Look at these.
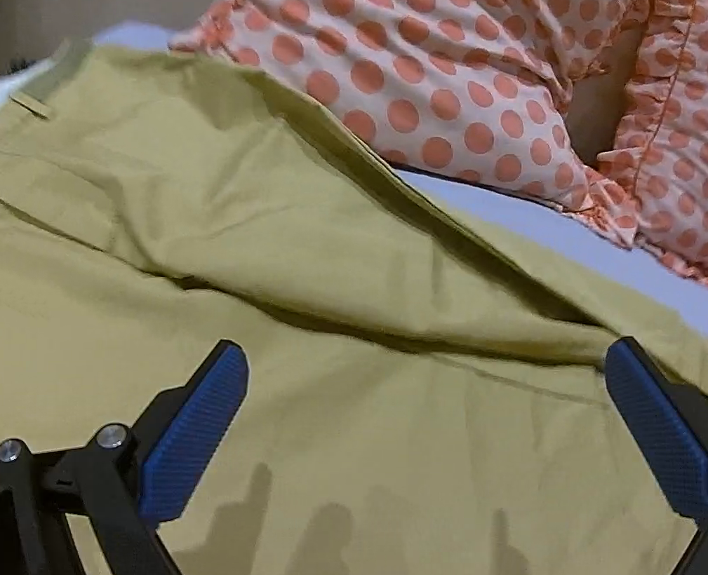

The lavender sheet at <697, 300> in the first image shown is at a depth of 39cm.
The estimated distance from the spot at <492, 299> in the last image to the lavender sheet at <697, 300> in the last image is 34cm.
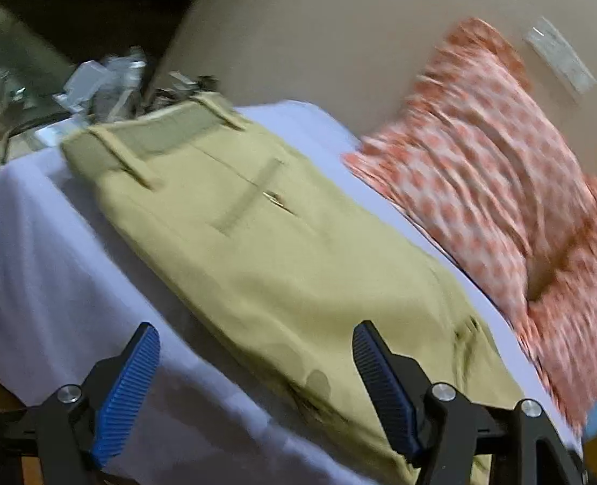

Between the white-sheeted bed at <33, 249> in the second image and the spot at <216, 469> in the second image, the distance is 15cm.
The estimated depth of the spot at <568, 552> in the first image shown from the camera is 17cm.
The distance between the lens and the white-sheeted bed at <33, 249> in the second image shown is 13cm.
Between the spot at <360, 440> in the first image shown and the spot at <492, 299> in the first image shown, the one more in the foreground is the spot at <360, 440> in the first image shown.
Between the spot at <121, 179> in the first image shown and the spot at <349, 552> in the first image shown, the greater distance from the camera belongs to the spot at <121, 179> in the first image shown.
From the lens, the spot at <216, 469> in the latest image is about 14cm away.
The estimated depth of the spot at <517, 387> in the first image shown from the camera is 24cm.
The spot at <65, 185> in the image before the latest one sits 21cm from the camera.
